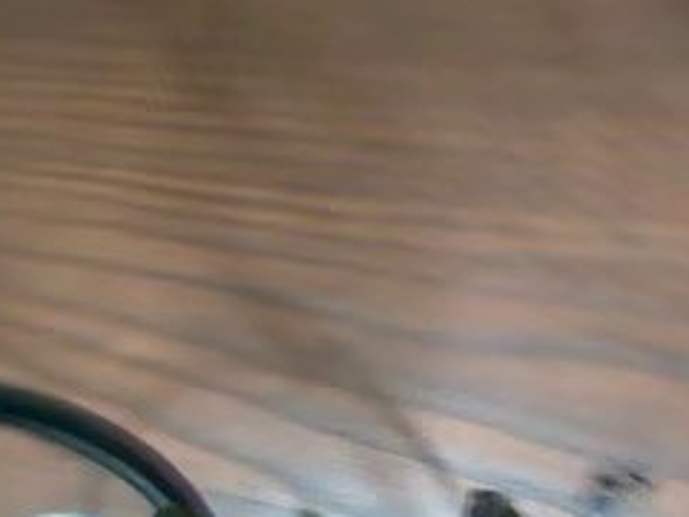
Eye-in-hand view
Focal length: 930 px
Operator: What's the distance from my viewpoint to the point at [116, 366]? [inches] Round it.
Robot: 11 inches from the camera.
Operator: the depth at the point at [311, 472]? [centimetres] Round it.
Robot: I'd estimate 27 centimetres.
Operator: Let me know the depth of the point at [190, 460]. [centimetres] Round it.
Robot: The point at [190, 460] sits about 28 centimetres away.
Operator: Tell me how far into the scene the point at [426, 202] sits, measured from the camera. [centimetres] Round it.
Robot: Around 26 centimetres.
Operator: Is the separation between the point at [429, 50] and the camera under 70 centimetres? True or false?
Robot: True
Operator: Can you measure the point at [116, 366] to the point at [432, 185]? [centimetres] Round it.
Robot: Around 11 centimetres.
